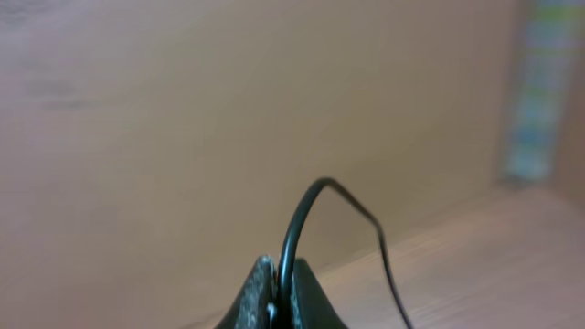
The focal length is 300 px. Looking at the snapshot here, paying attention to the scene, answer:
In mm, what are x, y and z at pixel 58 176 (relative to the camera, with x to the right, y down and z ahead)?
(-323, 19, 409)

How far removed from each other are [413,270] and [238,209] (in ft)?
1.182

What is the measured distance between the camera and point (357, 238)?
24.88 inches

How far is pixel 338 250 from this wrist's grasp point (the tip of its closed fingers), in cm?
57.6

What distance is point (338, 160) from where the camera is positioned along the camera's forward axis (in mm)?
512

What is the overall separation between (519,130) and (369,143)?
1.081ft

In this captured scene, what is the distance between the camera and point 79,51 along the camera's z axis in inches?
13.40

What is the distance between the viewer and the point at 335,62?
42.0cm

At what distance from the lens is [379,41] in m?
0.419

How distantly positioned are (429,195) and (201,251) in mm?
467

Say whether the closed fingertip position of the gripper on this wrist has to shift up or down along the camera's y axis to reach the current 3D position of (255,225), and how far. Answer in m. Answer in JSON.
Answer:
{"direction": "down", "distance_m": 0.079}

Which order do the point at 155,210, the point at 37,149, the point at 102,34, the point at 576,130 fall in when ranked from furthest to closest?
the point at 576,130
the point at 155,210
the point at 37,149
the point at 102,34

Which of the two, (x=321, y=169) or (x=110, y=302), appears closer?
(x=321, y=169)

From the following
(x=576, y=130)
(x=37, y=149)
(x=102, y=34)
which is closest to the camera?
(x=102, y=34)

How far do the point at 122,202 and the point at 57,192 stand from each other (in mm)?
85

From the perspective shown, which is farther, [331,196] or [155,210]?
[331,196]

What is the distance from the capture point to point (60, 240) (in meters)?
0.464

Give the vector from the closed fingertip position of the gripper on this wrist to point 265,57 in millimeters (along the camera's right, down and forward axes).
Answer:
(-32, -176, 298)

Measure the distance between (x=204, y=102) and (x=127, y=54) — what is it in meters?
0.105

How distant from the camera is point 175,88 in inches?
15.24

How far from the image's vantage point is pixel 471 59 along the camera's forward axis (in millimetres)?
469

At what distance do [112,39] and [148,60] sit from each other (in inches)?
1.66

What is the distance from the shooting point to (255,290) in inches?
2.72

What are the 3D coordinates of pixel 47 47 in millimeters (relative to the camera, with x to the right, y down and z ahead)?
(-272, -131, 331)

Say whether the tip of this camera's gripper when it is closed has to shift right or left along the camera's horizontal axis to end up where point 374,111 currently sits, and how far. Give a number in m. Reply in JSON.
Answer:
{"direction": "right", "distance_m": 0.136}

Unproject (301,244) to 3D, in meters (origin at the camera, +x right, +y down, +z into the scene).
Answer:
(0.023, 0.165, 0.601)

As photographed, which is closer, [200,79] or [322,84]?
[200,79]
